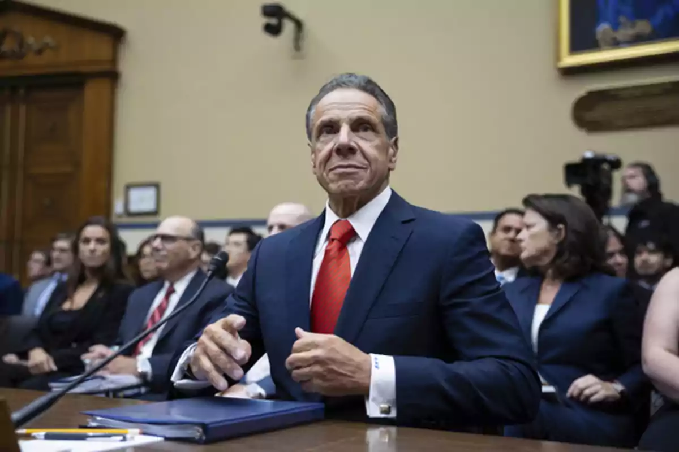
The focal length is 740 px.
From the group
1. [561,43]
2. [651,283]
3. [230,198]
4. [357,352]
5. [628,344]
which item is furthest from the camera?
[230,198]

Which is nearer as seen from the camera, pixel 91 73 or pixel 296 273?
pixel 296 273

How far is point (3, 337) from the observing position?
3.60m

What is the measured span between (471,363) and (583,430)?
1083 mm

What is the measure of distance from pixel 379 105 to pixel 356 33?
14.5ft

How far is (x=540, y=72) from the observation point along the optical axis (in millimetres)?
5230

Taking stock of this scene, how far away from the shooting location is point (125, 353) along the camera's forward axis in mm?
3186

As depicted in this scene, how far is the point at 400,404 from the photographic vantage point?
128 cm

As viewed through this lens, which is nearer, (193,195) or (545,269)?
(545,269)

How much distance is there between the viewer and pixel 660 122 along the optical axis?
15.9 ft

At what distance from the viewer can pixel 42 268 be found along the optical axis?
18.6 ft

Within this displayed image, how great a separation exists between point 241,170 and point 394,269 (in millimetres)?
4735

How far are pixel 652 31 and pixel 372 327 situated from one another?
4.31 meters

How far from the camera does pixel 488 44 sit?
5398 millimetres

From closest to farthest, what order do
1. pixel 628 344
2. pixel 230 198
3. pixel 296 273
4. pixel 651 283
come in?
1. pixel 296 273
2. pixel 628 344
3. pixel 651 283
4. pixel 230 198

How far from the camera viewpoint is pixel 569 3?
201 inches

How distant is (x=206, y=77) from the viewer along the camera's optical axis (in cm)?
623

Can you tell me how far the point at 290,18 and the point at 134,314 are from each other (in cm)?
338

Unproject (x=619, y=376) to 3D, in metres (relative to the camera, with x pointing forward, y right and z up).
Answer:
(2.33, 0.88, -0.47)

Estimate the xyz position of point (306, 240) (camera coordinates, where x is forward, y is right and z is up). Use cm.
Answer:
(159, -7, -3)

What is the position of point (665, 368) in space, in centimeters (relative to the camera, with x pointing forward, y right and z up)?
(200, 88, -39)

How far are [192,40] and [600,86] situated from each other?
3336mm

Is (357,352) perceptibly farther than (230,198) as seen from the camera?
No
